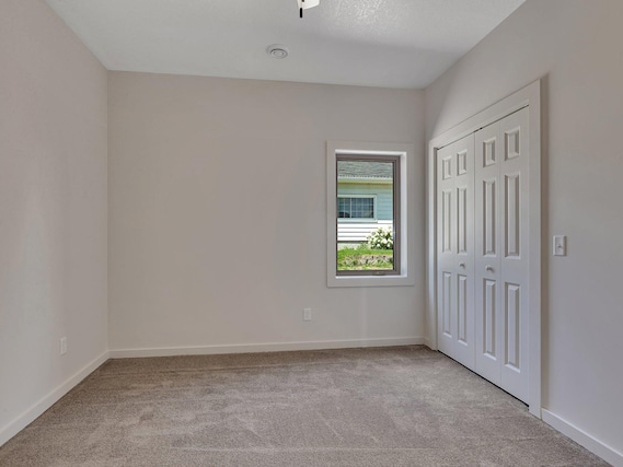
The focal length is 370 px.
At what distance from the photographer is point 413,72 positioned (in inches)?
141

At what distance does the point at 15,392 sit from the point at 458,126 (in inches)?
148

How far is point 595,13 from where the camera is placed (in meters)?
2.03

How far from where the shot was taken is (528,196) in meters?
2.49

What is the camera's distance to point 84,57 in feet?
9.80

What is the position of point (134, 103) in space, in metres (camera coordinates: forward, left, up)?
(3.48, 1.70, 1.24)

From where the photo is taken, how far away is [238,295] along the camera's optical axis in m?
3.63

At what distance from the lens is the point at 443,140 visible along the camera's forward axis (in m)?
3.58

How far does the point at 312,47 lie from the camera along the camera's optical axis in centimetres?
308

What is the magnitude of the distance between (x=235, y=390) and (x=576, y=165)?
8.72 feet

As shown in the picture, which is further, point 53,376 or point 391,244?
point 391,244

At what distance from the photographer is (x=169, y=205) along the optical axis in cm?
351

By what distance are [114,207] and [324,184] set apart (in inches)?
80.5

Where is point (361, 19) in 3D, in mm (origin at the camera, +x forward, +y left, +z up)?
(2706, -364, 1565)

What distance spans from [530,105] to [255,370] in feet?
9.40

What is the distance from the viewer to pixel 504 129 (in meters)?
2.74

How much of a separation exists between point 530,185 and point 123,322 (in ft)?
11.7

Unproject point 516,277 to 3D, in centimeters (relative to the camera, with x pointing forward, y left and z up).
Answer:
(263, -143, -31)

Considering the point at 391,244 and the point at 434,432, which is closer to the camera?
the point at 434,432

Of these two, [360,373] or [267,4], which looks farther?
[360,373]

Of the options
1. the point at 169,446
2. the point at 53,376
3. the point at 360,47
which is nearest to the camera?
the point at 169,446

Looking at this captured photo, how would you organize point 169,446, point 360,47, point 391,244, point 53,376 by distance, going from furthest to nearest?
point 391,244, point 360,47, point 53,376, point 169,446

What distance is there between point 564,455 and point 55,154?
11.9 feet
